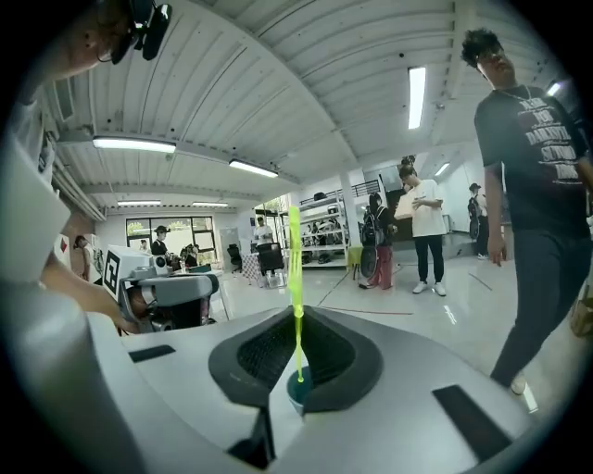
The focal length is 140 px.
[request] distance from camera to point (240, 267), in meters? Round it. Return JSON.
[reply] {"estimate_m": 5.20}
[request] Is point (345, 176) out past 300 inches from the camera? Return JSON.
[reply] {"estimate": false}
